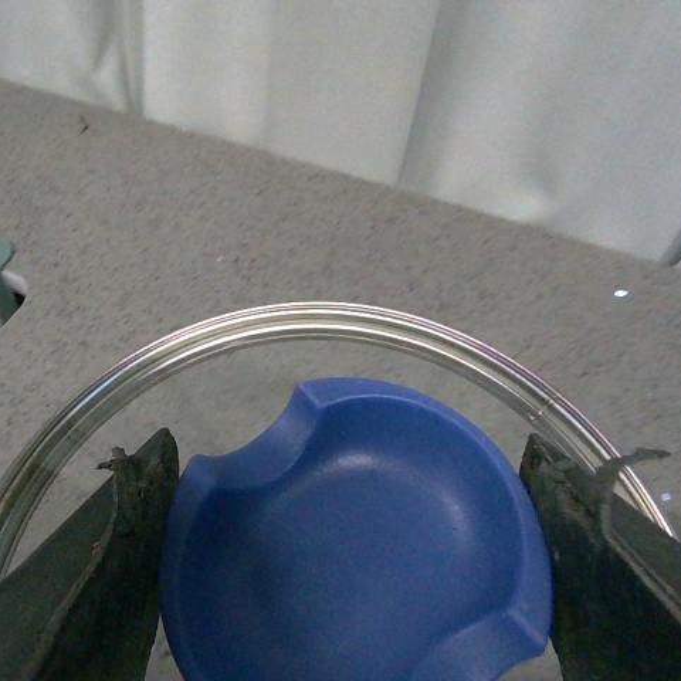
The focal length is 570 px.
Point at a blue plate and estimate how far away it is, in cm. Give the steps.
Position in the image: (365, 545)
Endpoints: (166, 529), (539, 529)
Size in pixels = 539 - 166 = 373 px
Actual size ≈ 5.6 cm
Distance from the camera = focal length · actual size / size in pixels = 570 · 5.6 / 373 = 8.6 cm
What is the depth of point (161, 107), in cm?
42.1
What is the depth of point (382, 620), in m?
0.09
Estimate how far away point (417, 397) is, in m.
0.10
